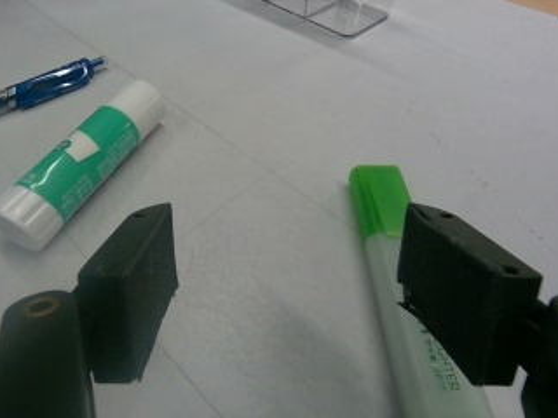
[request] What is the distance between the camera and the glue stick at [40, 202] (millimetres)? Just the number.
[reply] 149
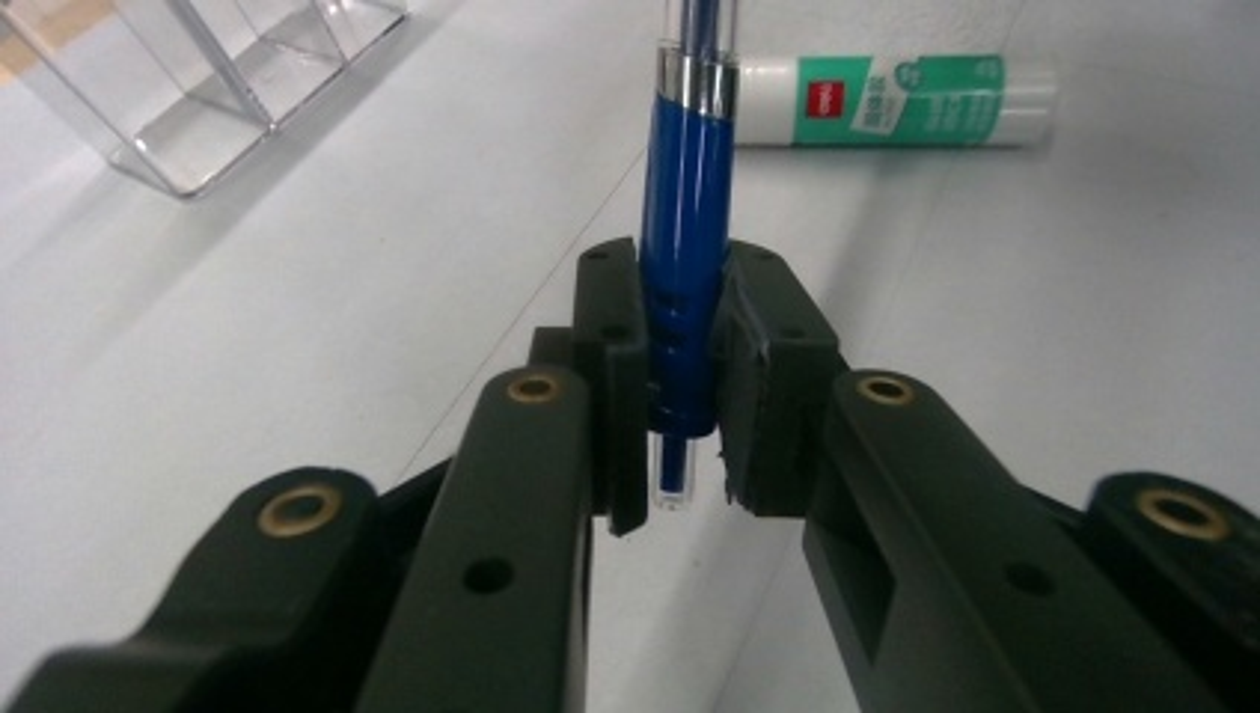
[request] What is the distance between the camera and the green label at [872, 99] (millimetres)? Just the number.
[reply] 184
